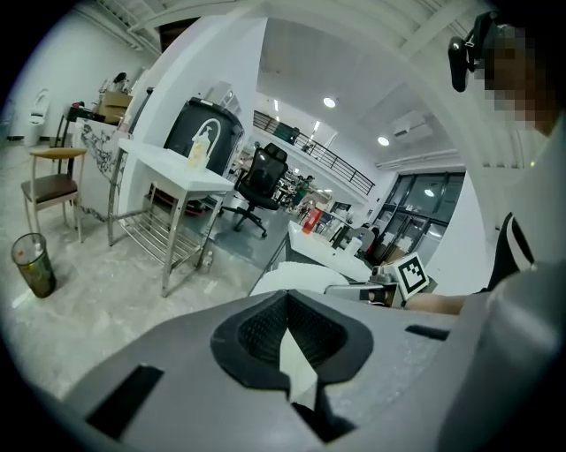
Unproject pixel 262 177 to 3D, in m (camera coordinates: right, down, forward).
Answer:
(-0.319, -0.654, 1.799)

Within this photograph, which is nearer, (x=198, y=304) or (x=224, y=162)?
(x=198, y=304)

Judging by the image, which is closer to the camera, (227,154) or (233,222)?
(227,154)

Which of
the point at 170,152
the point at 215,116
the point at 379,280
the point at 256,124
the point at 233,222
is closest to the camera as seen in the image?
the point at 379,280

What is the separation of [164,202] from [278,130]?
666.7cm

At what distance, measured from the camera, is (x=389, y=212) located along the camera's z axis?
5195 mm

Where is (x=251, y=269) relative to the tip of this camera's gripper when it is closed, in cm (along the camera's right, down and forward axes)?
(-29.3, 34.1, 97.7)

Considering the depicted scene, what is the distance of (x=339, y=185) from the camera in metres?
6.213

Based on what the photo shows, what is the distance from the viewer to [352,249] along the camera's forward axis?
885mm

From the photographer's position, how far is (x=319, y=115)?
5293 mm

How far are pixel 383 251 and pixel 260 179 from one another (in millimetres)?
5286

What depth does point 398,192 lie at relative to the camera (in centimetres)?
514.2

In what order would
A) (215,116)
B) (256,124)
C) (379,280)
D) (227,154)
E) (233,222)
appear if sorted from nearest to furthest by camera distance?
(379,280) → (215,116) → (227,154) → (233,222) → (256,124)

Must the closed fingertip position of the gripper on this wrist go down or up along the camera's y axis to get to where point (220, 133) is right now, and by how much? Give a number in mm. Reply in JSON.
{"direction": "up", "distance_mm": 867}

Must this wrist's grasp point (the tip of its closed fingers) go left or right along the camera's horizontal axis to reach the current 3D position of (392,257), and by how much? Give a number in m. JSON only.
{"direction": "right", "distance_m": 3.865}

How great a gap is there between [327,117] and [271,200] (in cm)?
642.6

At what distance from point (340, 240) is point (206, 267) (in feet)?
3.640

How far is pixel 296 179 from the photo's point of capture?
606.2 cm

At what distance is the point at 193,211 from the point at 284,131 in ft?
21.771

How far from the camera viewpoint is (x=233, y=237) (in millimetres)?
1282

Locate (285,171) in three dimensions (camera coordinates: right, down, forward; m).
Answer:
(0.002, -0.773, 1.909)

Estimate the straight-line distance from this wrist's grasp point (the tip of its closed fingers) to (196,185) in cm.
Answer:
60.7

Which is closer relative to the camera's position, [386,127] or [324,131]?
[386,127]

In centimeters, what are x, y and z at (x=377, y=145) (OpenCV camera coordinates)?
(449.6, -384.3, 522.0)

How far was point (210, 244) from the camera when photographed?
3.364ft

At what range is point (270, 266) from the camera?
0.939 meters

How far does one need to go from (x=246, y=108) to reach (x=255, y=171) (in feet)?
8.816
